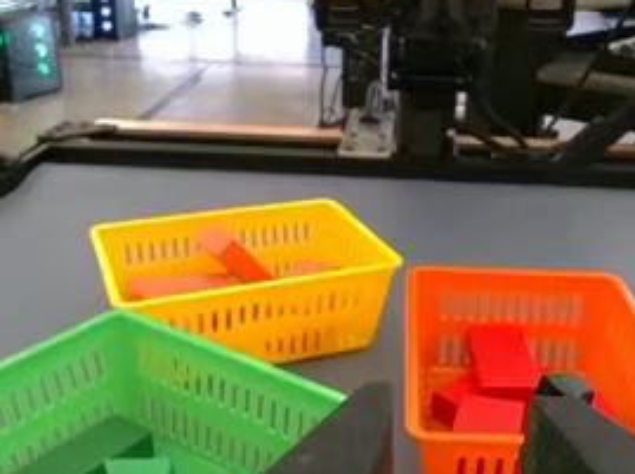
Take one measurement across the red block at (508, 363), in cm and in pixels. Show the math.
Real span ≈ 3.1 cm
Opposite edges: (473, 363), (534, 363)
Apparent span = 534 - 473 = 61 px
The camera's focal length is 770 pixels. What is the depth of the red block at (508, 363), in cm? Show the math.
Depth = focal length * real span / apparent span = 770 * 3.1 / 61 = 39.1 cm
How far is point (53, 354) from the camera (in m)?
0.331
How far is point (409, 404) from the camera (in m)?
0.307
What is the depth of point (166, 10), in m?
5.339
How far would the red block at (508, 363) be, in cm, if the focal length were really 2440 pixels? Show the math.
Depth = focal length * real span / apparent span = 2440 * 3.1 / 61 = 124.0 cm
